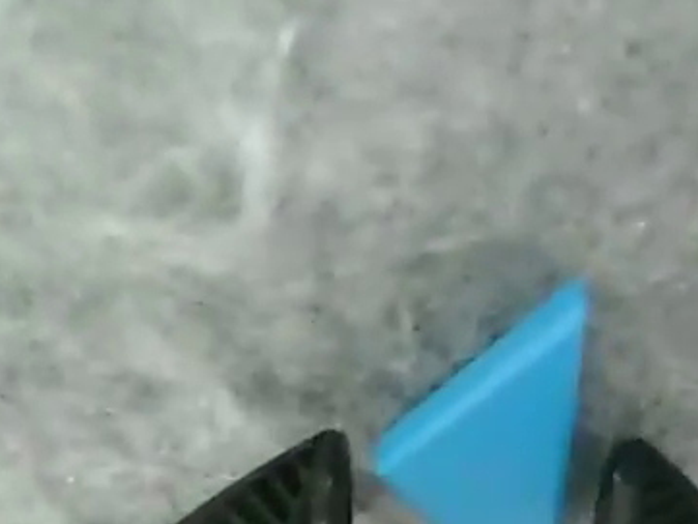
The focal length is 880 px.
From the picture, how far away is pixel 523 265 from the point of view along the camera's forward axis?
109 millimetres

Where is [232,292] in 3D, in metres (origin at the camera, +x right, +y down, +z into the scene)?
(-0.015, 0.004, 0.112)

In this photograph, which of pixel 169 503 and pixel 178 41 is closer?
pixel 178 41

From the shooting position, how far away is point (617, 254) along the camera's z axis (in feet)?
0.352

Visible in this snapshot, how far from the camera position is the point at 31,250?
112 mm

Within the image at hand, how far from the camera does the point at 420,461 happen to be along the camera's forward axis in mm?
111

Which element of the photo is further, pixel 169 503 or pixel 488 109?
pixel 169 503

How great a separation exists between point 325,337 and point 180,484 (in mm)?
32

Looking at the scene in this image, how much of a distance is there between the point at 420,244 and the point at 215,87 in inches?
1.20

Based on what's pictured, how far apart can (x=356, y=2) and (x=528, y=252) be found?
36 mm

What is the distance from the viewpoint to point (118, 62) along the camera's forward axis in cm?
10.3

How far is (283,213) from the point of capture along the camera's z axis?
108 mm

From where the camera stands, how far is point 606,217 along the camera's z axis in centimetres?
10.6

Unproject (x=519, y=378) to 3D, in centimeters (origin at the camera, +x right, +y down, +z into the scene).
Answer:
(2.1, 1.4, 10.8)

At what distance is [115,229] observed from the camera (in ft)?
0.362

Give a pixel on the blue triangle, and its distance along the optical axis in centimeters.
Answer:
[497,441], 11.1 centimeters

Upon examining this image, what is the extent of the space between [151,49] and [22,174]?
0.074 ft
